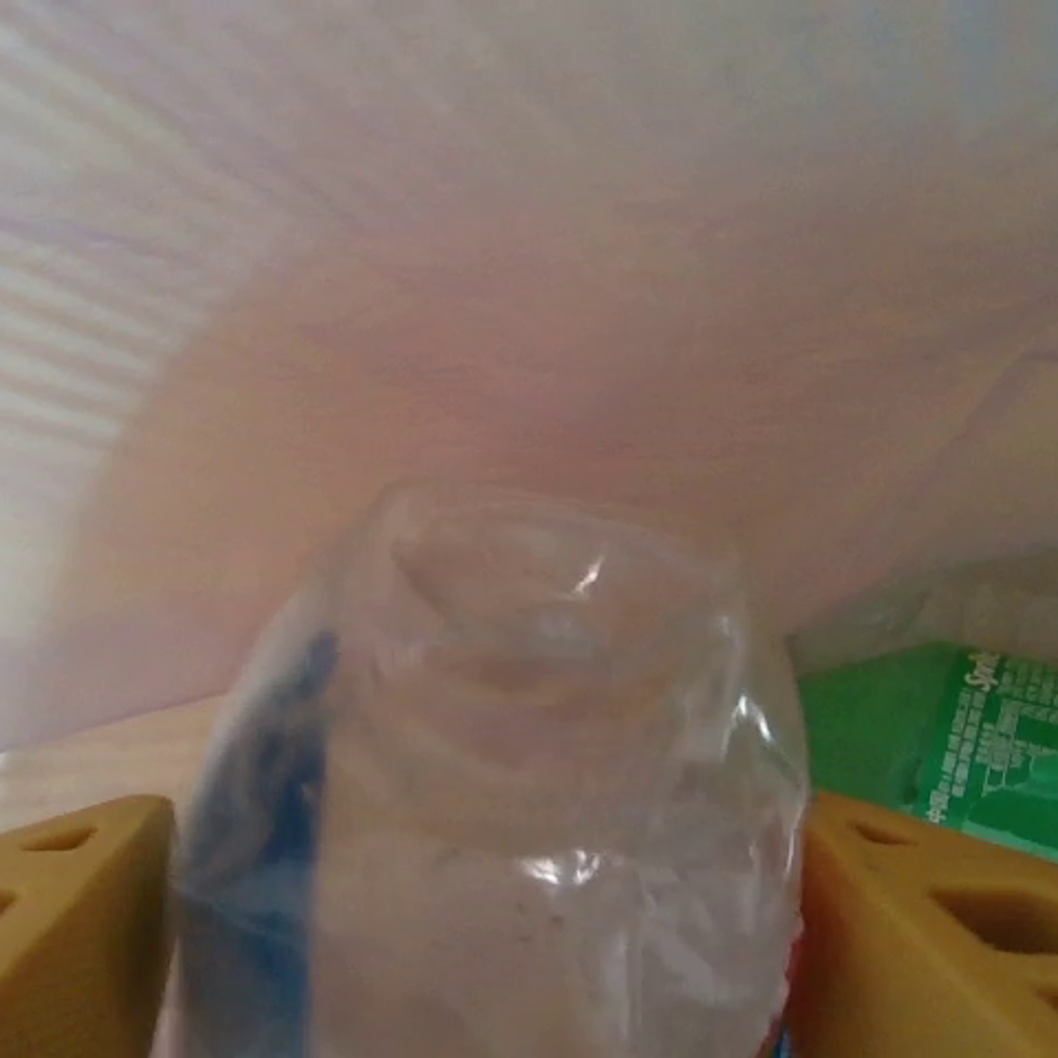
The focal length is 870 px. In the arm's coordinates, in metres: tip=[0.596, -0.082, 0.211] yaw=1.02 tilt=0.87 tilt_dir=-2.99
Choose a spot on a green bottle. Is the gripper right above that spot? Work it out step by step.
Green bottle: pixel (1026, 754)
Going straight down, the gripper lands at: (472, 843)
Gap right in the image ≈ 0.040 m
Gap up in the image ≈ 0.001 m
Image right, in the arm's axes = (cos(yaw), sin(yaw)) = (cos(1.02), sin(1.02)) = (0.523, 0.852)
Image up, in the arm's axes = (-sin(yaw), cos(yaw)) = (-0.852, 0.523)
Move = gap right * image right + gap up * image up = 0.040 * (0.523, 0.852) + 0.001 * (-0.852, 0.523) = (0.020, 0.035) m
Target = tip + move = (0.596, -0.082) + (0.020, 0.035) = (0.616, -0.047) m
Distance to move = sqrt(0.020^2 + 0.035^2) = 0.040 m
Lined up (within 0.02 m)? 0.040 >= 0.02, so no
